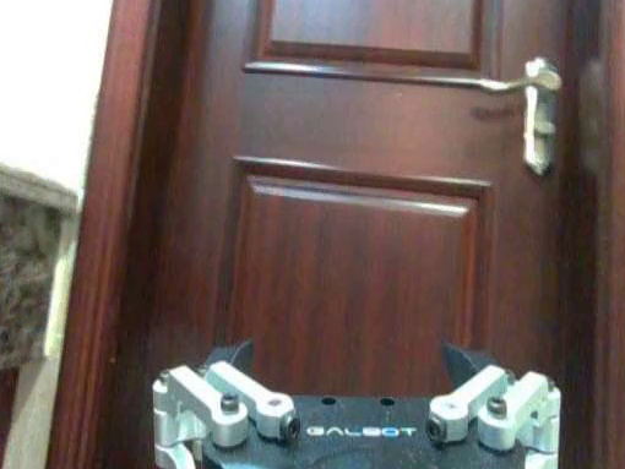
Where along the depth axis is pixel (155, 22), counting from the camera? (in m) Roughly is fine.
~0.65 metres

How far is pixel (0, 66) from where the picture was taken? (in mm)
~683 millimetres

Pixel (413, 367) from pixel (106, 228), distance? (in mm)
~499 millimetres

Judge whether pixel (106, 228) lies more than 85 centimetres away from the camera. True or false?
false

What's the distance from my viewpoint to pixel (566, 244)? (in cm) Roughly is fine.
~59 centimetres

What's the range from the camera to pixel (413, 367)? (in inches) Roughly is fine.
~25 inches

